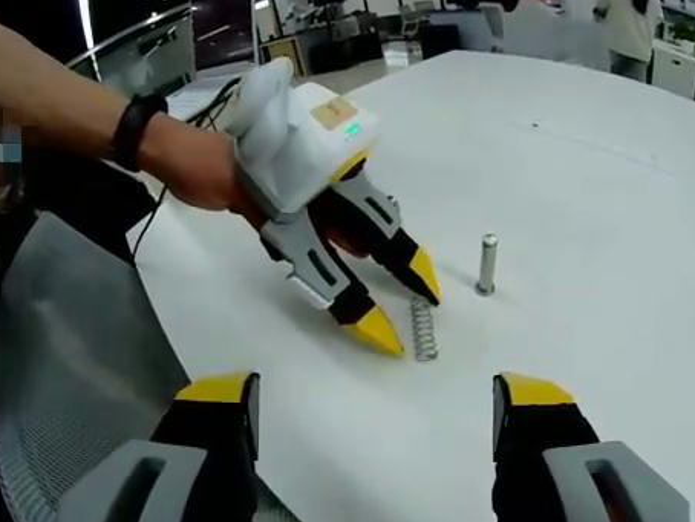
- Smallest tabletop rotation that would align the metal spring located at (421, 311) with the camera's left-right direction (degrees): 87
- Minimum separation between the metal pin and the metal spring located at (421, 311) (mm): 39
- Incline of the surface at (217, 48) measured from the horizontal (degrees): 77
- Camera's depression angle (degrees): 43
